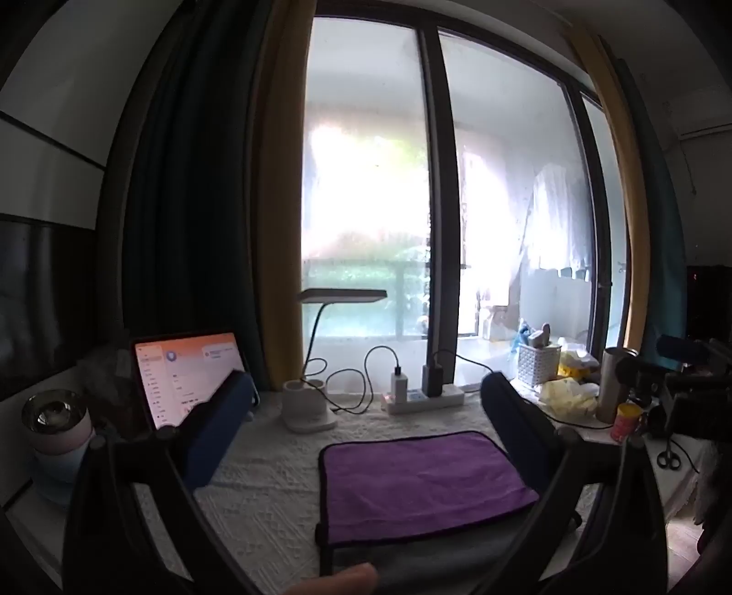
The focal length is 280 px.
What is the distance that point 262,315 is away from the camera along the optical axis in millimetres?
581

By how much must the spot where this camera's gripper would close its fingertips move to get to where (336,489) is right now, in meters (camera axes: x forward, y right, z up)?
(0.186, -0.037, -0.227)

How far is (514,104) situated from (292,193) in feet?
3.138

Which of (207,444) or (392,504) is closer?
(207,444)

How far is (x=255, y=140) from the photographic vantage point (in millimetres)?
516

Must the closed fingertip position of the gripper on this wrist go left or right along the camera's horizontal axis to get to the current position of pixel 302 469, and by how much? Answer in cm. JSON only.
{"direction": "left", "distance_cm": 9.3}

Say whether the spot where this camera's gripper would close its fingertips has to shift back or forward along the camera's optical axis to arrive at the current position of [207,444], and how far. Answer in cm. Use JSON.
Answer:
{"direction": "back", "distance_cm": 6.1}

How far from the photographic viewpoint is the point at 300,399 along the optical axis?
51.6cm

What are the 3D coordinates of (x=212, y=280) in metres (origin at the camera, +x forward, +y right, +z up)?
(0.547, -0.329, 0.036)

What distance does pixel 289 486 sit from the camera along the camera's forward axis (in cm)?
31.7

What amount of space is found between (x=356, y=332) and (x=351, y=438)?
1.141 feet

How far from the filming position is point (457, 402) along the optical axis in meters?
0.596

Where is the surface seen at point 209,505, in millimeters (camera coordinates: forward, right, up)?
(243, -197, -266)

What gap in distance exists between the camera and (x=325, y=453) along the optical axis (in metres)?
0.405

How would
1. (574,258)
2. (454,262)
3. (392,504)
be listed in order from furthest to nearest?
1. (574,258)
2. (454,262)
3. (392,504)

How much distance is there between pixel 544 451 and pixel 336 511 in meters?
0.316

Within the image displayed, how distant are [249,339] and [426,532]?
0.502m

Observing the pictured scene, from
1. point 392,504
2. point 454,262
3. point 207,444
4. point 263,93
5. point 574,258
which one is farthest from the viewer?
point 574,258

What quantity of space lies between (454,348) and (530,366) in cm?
23.7

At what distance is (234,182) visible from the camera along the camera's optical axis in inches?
19.35

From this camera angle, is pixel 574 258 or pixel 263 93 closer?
pixel 263 93

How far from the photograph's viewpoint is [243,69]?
1.416 feet

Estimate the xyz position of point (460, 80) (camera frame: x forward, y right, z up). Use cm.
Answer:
(74.4, 34.7, 78.1)

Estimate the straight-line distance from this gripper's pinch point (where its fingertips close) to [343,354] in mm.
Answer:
656

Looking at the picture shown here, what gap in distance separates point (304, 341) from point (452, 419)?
1.287ft

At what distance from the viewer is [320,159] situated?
0.717 metres

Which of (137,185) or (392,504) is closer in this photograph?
(392,504)
